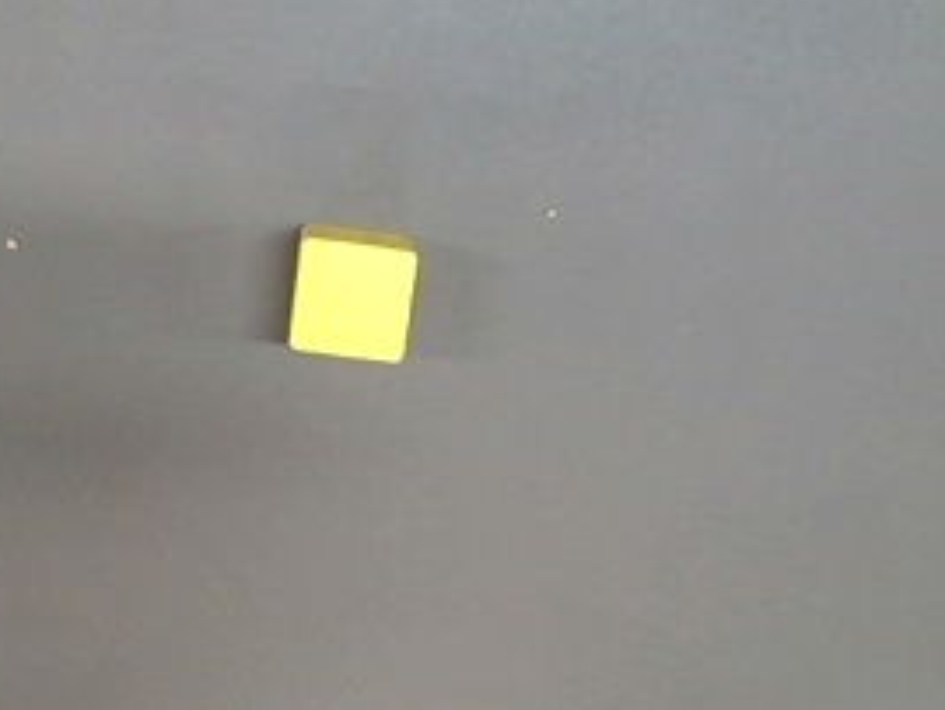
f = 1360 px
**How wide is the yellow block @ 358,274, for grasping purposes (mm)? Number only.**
50

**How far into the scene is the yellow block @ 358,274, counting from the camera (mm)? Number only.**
566

